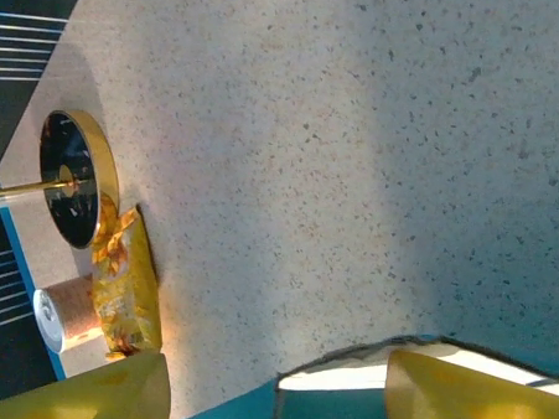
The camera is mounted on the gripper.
quick q: the spot at (x=440, y=366) farther from cam than the spot at (x=503, y=340)?
no

which one closer to camera, the spot at (x=165, y=397) or the spot at (x=434, y=189)?
spot at (x=165, y=397)

need distance the spot at (x=434, y=189) to the spot at (x=503, y=304)
[inches] No need to be exact.
3

What is the direct line distance between the spot at (x=440, y=366) and the spot at (x=389, y=114) (inches)? No need to be exact.
8

distance from camera to the spot at (x=503, y=304) (inches)? No need to be exact.
10

How far does the spot at (x=389, y=114) lie from the point of view of this shot (inches)? No need to be exact.
11

